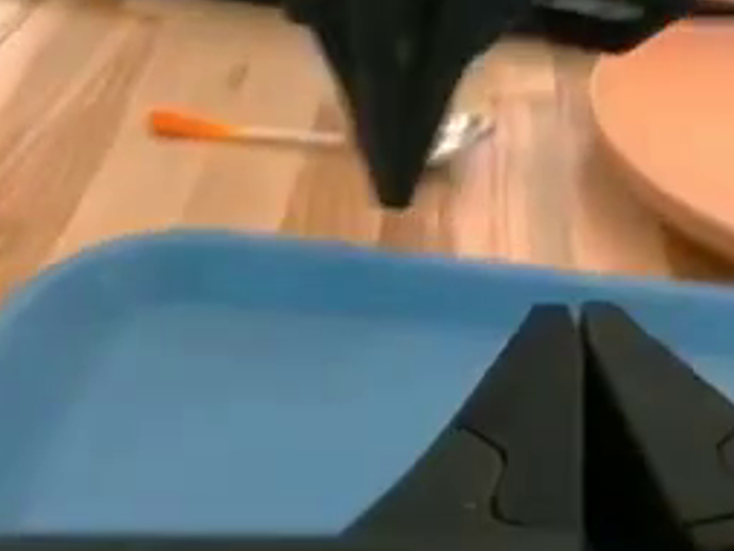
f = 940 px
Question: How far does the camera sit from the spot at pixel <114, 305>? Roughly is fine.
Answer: The distance from the camera to the spot at pixel <114, 305> is 36 cm.

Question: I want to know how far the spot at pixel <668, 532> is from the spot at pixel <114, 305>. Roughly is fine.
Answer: The distance of the spot at pixel <668, 532> from the spot at pixel <114, 305> is about 31 cm.

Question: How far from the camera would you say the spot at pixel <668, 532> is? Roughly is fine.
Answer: The range from the camera to the spot at pixel <668, 532> is 7 cm.

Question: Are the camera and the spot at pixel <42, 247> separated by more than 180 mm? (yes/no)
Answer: Yes

